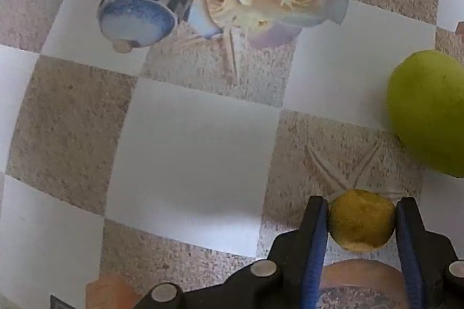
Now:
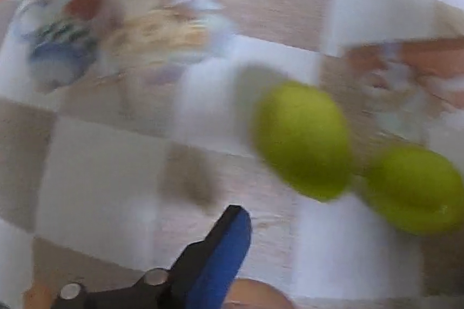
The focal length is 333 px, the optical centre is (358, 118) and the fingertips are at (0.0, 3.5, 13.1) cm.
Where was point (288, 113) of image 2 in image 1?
[434, 83]
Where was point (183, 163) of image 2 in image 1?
[300, 134]
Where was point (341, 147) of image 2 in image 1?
out of view
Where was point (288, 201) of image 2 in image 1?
[412, 176]
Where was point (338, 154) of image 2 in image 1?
out of view
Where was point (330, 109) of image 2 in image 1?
out of view
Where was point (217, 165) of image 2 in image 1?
[339, 137]
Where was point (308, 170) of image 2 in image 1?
[446, 142]
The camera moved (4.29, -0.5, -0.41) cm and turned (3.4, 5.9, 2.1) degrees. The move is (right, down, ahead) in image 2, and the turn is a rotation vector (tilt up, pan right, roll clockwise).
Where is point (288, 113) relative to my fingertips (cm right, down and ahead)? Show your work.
Same point in image 1: (434, 83)
Lens distortion: small
Without the rotation = (434, 83) rotated by (-3.4, -5.9, -2.1) degrees = (397, 101)
Shift in x = 397 - 288 = 109 px
Pixels from centre = 397 - 358 = 39 px
Depth = (focal length × move right - pixels from centre × move ahead) / shift = (333 × 4.29 - 39 × (-0.41)) / 109 = (1428.57 - (-15.99)) / 109 = 1444.56 / 109 = 13.3 cm
Right of the camera = (x - centre x) × depth / focal length = (288 - 358) × 13.3 / 333 = -2.8 cm
Down from the camera = (y - centre y) × depth / focal length = (113 - 118) × 13.3 / 333 = -0.2 cm
Offset = (right, down, depth) - fingertips = (-2.8, -0.2, 13.3) - (0.0, 3.5, 13.1) = (-2.8, -3.7, 0.2) cm
Between the fingers? no
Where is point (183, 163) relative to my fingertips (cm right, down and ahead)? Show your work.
Same point in image 1: (300, 134)
Lens distortion: too large to triangulate
Estimated depth ≈ 13.7 cm
Right of the camera ≈ -8.0 cm
Down from the camera ≈ 2.1 cm
Offset = (right, down, depth) - fingertips = (-8.0, 2.1, 13.7) - (0.0, 3.5, 13.1) = (-8.0, -1.4, 0.6) cm
Between the fingers? no
